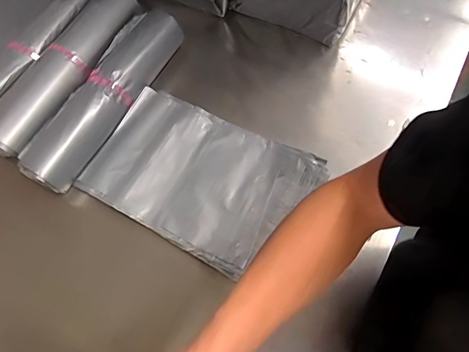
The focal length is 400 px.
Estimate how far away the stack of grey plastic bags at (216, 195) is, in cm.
71.0
